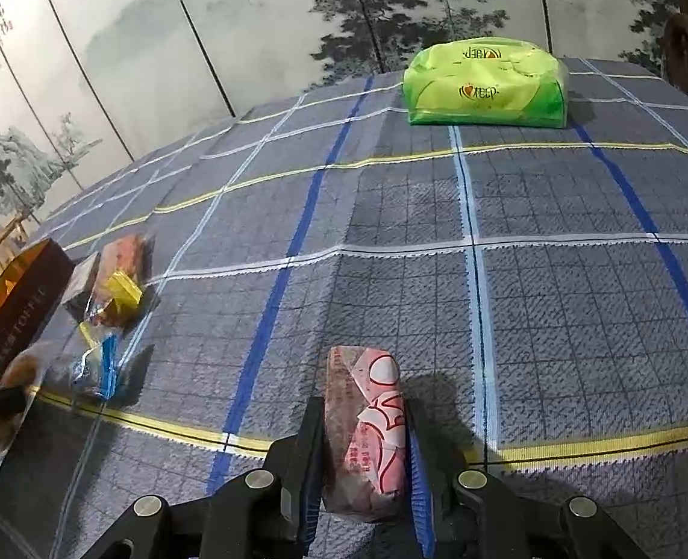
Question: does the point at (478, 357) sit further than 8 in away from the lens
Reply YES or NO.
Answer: NO.

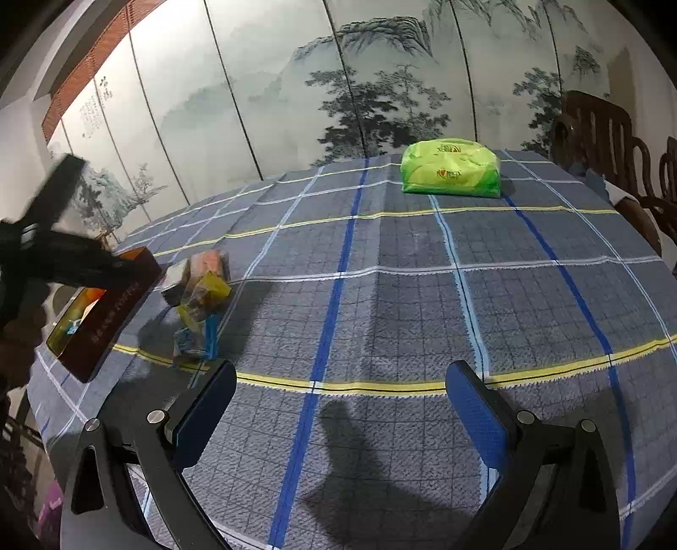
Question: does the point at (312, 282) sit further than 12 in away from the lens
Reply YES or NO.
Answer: NO.

